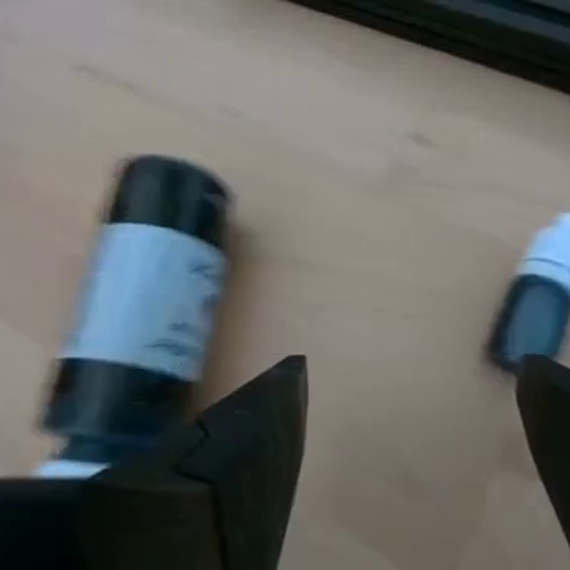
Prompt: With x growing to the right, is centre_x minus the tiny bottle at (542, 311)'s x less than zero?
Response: yes

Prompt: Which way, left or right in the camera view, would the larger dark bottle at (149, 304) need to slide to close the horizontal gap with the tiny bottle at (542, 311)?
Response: right

